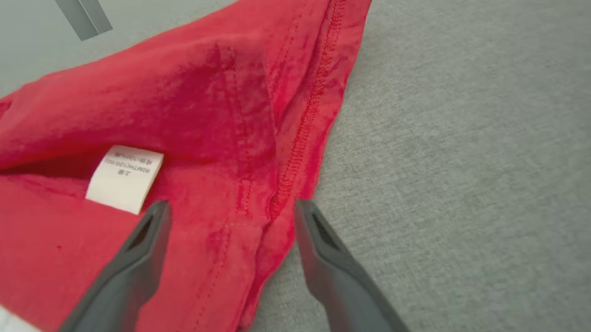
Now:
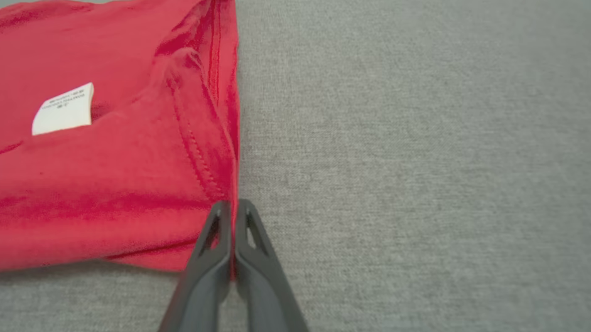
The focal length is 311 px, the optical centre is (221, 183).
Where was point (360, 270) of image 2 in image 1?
[350, 154]
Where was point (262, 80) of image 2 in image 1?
hidden
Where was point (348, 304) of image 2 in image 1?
[347, 178]
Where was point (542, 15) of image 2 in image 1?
out of view
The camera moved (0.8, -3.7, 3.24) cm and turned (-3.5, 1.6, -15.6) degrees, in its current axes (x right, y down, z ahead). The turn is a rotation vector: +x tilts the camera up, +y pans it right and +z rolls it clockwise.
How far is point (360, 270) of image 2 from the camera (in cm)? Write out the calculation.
Match in image 1: (350, 154)
Lens distortion: small
Corrected for the turn = (350, 154) rotated by (3.5, -1.6, 15.6) degrees = (346, 170)
Parallax in y = 170 - 270 = -100 px
Pixels from centre = 170 - 183 = -13 px
Depth = (focal length * move down - pixels from centre * move ahead) / parallax = (311 * (-3.7) - (-13) * 3.24) / (-100) = (-1150.7 - (-42.12)) / (-100) = -1108.58 / (-100) = 11.1 cm
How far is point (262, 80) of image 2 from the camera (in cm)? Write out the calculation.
Match in image 1: hidden, so can't triangulate
Depth ≈ 18.0 cm
